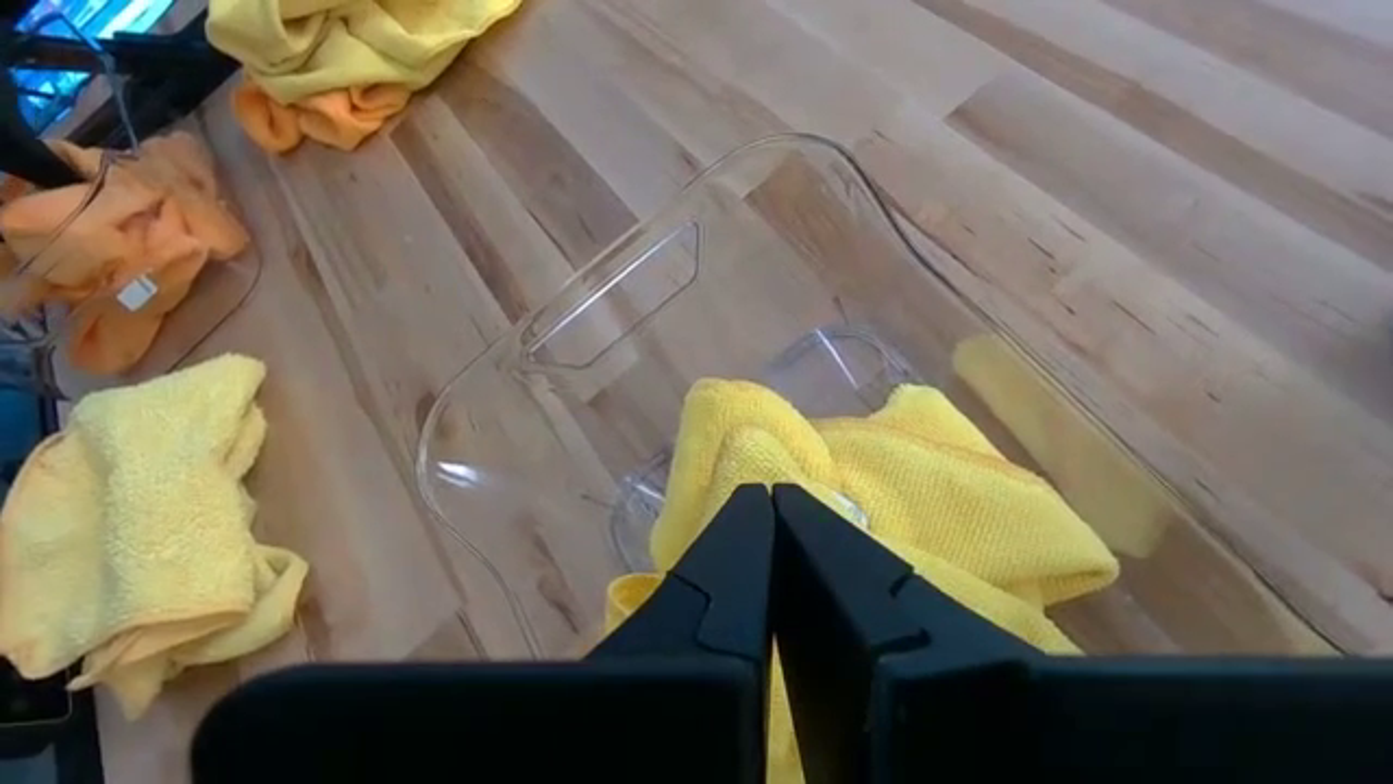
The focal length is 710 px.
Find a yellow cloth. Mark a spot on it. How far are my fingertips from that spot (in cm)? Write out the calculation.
Where the fingertips would meet: pixel (776, 512), depth ≈ 10.9 cm
Yellow cloth: pixel (146, 589), depth ≈ 31.6 cm
Forward = object depth − fingertip depth = 31.6 − 10.9 = 20.7 cm
Right of the fingertips ≈ -26.5 cm
Down from the fingertips ≈ 7.1 cm
Distance = √(forward² + right² + down²) = √(20.7² + (-26.5)² + 7.1²) = 34.4 cm
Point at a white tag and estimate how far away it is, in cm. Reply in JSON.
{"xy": [138, 292], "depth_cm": 44.1}
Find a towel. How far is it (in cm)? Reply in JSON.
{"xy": [94, 238], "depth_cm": 42.9}
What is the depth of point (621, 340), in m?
0.35
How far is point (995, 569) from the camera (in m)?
0.21
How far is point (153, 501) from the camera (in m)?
0.34
